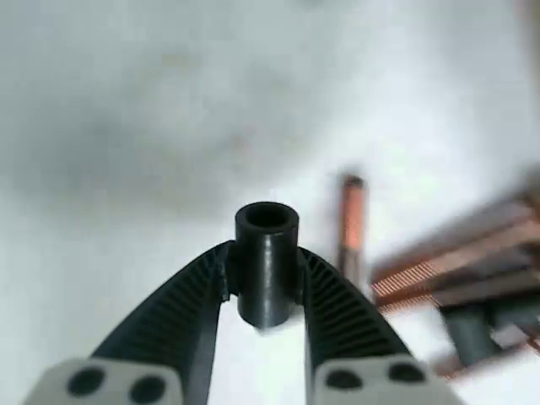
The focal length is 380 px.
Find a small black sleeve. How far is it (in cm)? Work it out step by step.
Pixel: (267, 264)
Edge pixels: (266, 202), (266, 328)
Size in the image = 328 - 202 = 126 px
Real size ≈ 4.4 cm
Depth = focal length × real size / size in the image = 380 × 4.4 / 126 = 13.3 cm
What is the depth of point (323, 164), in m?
0.143
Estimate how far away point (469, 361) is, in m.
0.169
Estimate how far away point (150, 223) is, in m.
0.157
